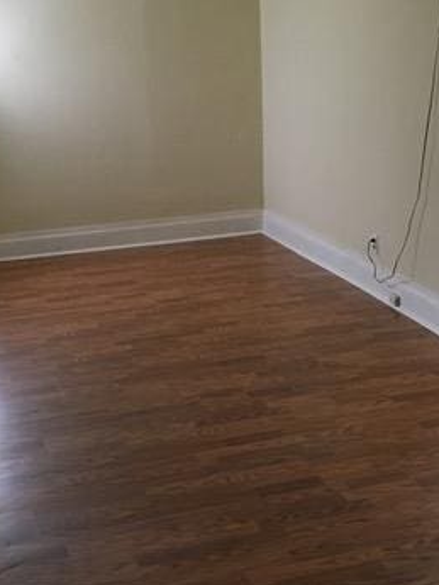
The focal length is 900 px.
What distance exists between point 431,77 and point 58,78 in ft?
9.42

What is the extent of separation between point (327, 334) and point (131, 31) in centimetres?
292

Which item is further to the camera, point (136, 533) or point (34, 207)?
point (34, 207)

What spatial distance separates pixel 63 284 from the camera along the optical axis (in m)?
5.77

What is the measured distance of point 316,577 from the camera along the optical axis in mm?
2565

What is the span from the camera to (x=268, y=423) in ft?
11.7

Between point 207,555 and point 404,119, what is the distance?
2740 mm

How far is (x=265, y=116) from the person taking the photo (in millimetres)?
6680

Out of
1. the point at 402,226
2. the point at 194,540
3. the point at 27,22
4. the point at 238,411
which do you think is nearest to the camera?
the point at 194,540

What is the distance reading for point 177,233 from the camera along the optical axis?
22.2ft

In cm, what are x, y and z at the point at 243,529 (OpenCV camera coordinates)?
(7, 75, 283)

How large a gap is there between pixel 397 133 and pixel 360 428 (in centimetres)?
186

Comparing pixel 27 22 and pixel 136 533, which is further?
pixel 27 22

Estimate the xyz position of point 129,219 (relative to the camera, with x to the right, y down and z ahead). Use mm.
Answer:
(-663, -536, 6673)

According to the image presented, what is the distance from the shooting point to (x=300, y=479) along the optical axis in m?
3.12

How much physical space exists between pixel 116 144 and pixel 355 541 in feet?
14.2

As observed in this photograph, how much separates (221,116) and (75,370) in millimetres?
2993

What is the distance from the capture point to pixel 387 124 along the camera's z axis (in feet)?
15.8

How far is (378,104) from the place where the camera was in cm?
488

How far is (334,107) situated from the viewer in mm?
5454

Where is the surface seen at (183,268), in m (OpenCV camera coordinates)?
(-0.24, -0.16, 5.99)

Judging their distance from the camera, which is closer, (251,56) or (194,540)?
(194,540)

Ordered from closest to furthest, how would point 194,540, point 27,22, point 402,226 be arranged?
point 194,540 < point 402,226 < point 27,22
